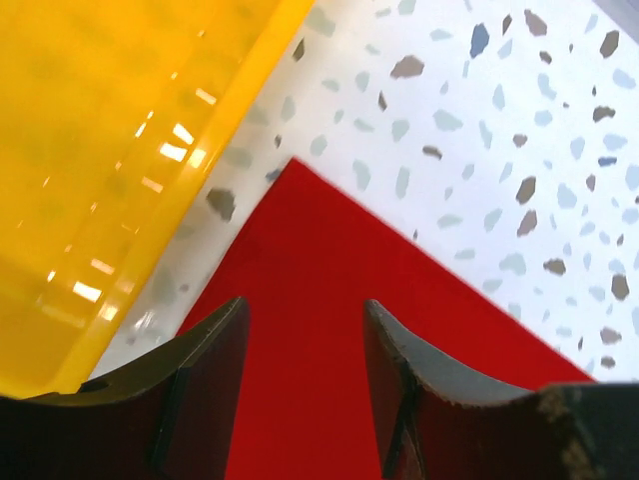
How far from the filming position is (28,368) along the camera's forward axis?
0.16 meters

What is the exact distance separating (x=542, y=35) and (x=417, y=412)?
0.28 m

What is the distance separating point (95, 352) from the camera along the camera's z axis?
0.16 m

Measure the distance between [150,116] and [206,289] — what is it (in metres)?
0.10

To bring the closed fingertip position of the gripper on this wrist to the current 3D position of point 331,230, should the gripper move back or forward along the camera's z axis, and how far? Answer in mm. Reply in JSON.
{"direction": "forward", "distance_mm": 89}

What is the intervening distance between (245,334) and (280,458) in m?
0.14

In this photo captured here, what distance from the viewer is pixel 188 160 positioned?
15.9cm

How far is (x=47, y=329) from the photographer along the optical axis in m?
0.20

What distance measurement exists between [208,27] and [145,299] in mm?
154

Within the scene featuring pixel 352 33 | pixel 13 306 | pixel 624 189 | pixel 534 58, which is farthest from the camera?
pixel 624 189

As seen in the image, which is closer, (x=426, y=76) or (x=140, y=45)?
(x=140, y=45)

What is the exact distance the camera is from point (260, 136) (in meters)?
0.22

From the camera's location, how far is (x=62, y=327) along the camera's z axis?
0.20 meters

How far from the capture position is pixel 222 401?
0.11m

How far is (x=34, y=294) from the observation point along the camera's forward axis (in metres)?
0.20

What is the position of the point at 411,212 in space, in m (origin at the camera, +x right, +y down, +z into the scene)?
(0.055, -0.020, 0.248)

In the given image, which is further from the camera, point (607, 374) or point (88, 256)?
point (607, 374)

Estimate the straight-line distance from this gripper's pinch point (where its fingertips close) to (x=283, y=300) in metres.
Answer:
0.09

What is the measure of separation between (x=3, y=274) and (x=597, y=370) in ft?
1.29

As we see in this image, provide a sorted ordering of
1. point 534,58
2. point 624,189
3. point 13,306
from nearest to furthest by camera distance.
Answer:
1. point 13,306
2. point 534,58
3. point 624,189

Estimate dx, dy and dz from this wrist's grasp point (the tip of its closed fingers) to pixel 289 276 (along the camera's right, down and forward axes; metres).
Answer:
(-0.014, -0.005, 0.086)

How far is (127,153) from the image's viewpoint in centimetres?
20.7

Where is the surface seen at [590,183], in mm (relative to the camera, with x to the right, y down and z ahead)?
(189, -43, 275)

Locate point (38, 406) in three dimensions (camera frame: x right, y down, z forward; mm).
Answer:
(-30, 17, 40)

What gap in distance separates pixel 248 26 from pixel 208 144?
96 mm

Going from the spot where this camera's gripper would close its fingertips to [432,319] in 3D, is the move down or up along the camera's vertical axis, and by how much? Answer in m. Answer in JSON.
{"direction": "down", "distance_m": 0.026}

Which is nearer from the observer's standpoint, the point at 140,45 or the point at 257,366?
the point at 140,45
